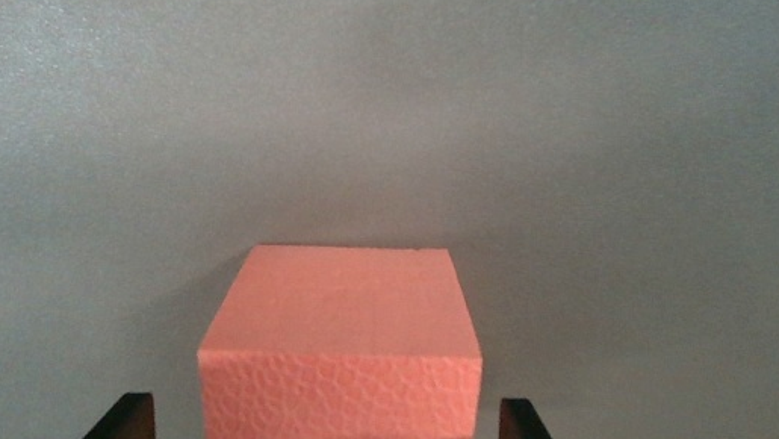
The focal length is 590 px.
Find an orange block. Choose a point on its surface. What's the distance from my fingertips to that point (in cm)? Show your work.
Where the fingertips would meet: at (328, 426), depth ≈ 16.4 cm
Orange block: at (338, 404), depth ≈ 12.4 cm
Ahead = object depth − fingertip depth = 12.4 − 16.4 = -4.0 cm
Right of the fingertips ≈ 0.5 cm
Down from the fingertips ≈ -2.0 cm
Distance = √(ahead² + right² + down²) = √((-4.0)² + 0.5² + (-2.0)²) = 4.5 cm
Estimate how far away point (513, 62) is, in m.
0.16
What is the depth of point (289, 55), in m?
0.16
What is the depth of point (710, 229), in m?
0.18
